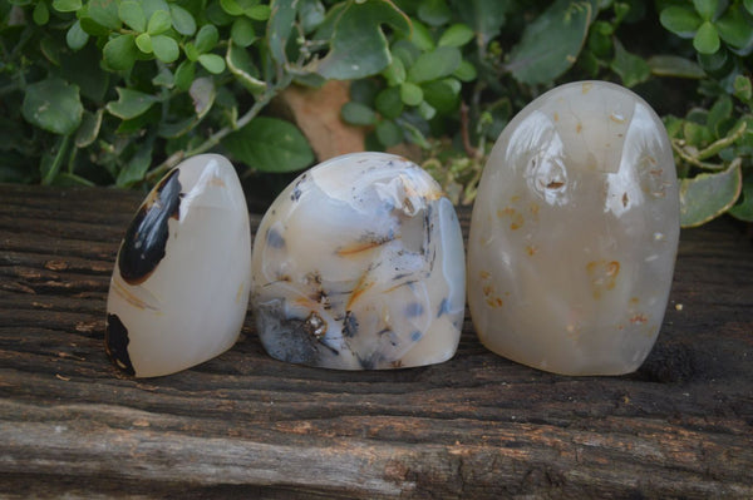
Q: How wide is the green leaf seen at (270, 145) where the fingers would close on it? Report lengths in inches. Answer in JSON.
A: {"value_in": 1.0}
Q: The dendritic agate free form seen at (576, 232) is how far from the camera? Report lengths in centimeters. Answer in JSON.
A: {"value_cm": 45.3}
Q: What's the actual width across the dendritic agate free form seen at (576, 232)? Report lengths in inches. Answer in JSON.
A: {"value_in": 2.8}
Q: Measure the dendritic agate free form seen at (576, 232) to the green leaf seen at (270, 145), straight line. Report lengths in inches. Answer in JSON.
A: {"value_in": 7.8}
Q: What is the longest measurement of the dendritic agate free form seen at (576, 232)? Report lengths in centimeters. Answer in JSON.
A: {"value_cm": 10.0}
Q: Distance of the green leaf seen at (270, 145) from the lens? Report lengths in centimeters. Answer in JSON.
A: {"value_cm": 60.7}
